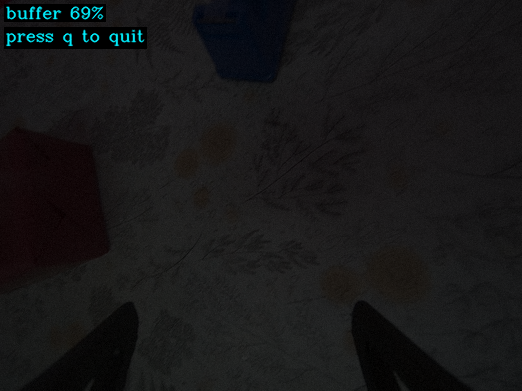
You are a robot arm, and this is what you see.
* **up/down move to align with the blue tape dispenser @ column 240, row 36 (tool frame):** Up: 4.3 inches
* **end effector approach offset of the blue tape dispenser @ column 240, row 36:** 4.9 inches
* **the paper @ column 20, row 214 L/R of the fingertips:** Left
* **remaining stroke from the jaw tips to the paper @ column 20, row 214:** 4.3 inches
